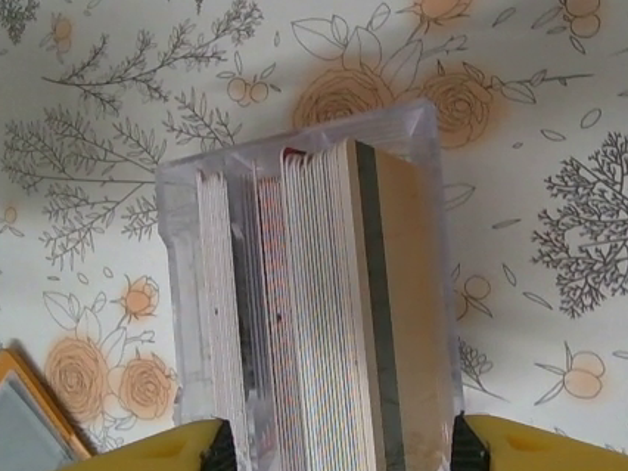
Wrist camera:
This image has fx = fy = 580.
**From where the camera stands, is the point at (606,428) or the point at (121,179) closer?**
The point at (606,428)

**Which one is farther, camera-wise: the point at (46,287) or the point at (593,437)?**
The point at (46,287)

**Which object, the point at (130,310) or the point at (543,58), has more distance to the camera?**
The point at (130,310)

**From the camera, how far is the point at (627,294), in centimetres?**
17.4 centimeters

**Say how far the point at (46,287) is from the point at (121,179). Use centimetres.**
6.8 centimeters

